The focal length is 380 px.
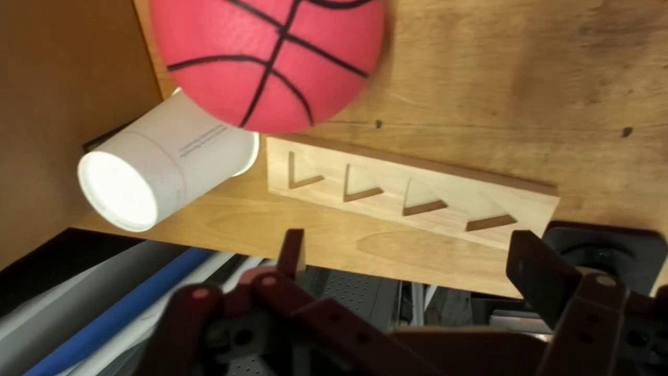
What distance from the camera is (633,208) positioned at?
0.252 m

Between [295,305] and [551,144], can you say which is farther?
[551,144]

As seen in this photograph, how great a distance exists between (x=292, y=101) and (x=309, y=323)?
0.453 ft

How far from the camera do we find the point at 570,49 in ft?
0.712

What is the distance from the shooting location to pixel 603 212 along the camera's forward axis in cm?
26.0

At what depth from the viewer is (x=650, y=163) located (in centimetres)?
23.5

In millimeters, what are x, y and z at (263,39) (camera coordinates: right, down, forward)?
(-34, -71, 180)

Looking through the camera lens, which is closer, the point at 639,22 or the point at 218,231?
the point at 639,22

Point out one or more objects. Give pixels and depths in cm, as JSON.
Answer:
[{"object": "upturned paper cup", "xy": [167, 156], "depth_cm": 24.6}]

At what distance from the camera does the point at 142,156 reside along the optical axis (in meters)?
0.239

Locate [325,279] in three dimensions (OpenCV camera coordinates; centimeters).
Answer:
(-2.8, 26.4, 113.5)

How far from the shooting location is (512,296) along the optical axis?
322 millimetres

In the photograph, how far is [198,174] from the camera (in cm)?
26.4

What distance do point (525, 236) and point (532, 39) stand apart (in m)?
0.132

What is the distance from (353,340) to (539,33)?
213 mm

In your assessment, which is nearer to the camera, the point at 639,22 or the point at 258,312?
the point at 258,312

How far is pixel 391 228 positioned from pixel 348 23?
0.185 metres

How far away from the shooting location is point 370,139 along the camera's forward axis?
287mm
